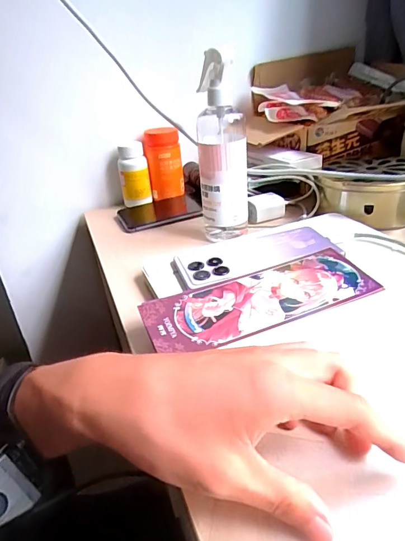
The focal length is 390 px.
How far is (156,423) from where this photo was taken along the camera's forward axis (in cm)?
17.3

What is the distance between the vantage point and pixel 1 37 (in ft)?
1.529

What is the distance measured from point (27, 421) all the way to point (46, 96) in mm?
430

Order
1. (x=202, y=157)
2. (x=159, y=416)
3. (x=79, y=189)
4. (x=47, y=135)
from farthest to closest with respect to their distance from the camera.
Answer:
(x=79, y=189), (x=47, y=135), (x=202, y=157), (x=159, y=416)

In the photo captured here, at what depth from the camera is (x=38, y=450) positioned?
0.738 feet

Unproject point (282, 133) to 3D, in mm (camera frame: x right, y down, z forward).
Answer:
(107, -184, 525)

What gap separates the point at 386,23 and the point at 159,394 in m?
0.665

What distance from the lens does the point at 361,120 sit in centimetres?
52.5

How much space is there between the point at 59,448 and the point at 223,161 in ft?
0.998

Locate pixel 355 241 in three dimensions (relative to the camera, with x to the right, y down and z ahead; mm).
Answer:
(158, -30, 404)

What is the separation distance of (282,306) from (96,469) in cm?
23.5

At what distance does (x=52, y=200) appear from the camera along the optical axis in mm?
590

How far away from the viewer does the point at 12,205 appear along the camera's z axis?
577mm

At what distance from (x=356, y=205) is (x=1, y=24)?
467mm

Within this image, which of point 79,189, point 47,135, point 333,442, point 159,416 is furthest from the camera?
point 79,189

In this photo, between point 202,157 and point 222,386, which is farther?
point 202,157

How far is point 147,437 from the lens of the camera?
0.174m

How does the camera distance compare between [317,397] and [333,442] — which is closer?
[317,397]

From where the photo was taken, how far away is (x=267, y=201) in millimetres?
509

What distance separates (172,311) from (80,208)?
1.189 ft

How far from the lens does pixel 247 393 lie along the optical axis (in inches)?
6.94

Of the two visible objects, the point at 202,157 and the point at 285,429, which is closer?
the point at 285,429

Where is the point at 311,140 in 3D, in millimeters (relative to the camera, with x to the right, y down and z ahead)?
(152, -182, 544)
